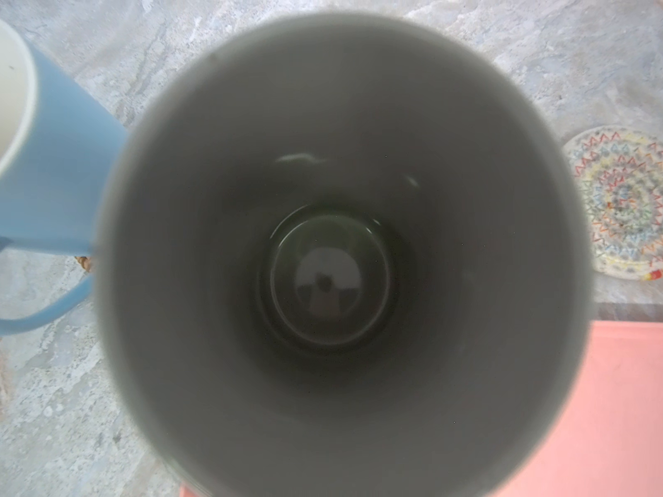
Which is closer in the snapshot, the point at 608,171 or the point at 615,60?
the point at 608,171

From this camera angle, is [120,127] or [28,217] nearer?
[28,217]

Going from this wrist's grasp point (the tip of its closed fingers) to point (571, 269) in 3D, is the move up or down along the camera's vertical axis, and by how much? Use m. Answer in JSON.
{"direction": "up", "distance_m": 0.050}

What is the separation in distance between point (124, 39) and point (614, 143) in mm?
398

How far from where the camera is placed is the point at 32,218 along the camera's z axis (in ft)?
0.377

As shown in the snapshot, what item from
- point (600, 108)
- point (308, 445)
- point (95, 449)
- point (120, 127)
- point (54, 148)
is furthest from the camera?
point (600, 108)

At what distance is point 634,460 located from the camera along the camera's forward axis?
0.521 ft

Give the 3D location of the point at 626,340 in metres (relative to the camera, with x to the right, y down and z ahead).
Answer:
(0.188, 0.055, 0.173)

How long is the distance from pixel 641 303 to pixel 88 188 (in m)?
0.325

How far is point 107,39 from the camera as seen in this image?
0.251 meters

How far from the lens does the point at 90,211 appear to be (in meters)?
0.133

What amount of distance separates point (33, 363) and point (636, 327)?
0.394m

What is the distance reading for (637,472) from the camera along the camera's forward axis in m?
0.157

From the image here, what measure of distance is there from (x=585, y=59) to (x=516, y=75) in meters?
0.057

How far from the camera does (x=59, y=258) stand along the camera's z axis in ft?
0.689

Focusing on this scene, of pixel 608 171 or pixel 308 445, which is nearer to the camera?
pixel 308 445

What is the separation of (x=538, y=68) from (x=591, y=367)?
0.691ft

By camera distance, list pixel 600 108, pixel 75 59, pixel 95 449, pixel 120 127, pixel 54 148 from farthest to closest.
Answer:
pixel 75 59 → pixel 600 108 → pixel 95 449 → pixel 120 127 → pixel 54 148

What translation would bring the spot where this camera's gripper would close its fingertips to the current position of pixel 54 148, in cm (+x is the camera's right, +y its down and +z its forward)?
(-10.8, -8.9, 1.8)

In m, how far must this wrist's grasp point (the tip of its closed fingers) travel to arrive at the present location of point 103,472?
0.185

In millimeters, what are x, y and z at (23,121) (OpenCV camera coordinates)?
(-108, -42, 101)

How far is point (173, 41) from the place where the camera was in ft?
0.809

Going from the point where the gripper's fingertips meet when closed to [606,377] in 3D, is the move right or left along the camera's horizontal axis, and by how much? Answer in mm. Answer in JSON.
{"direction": "right", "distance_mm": 171}

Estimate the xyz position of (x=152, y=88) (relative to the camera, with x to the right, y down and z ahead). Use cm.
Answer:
(-14.8, -12.4, 23.7)

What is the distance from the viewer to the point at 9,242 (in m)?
0.118

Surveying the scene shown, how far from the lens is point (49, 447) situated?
181mm

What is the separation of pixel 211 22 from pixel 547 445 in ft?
1.266
